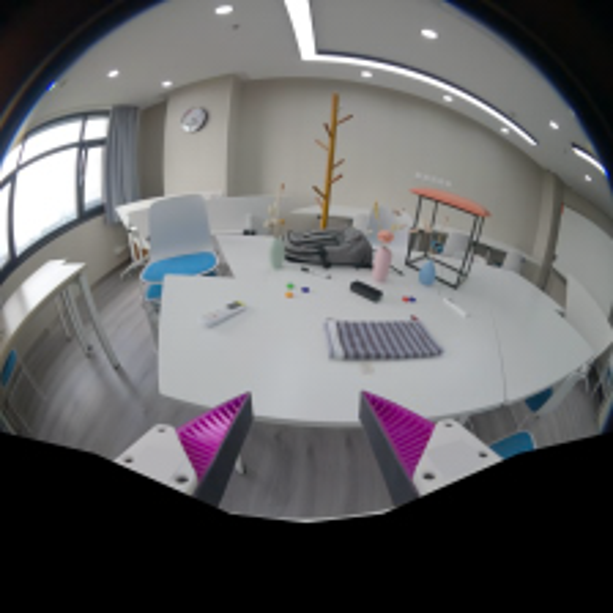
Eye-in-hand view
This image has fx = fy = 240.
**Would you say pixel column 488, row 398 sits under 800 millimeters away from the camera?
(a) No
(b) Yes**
(b) Yes

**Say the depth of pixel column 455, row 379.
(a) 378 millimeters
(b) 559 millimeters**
(b) 559 millimeters

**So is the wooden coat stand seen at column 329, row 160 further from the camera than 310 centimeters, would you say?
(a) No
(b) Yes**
(a) No

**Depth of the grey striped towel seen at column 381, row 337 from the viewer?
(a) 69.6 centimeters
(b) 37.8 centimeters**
(a) 69.6 centimeters

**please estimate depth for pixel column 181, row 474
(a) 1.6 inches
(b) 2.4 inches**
(b) 2.4 inches

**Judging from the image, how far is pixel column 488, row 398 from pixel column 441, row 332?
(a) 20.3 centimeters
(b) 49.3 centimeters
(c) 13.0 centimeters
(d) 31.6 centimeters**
(d) 31.6 centimeters

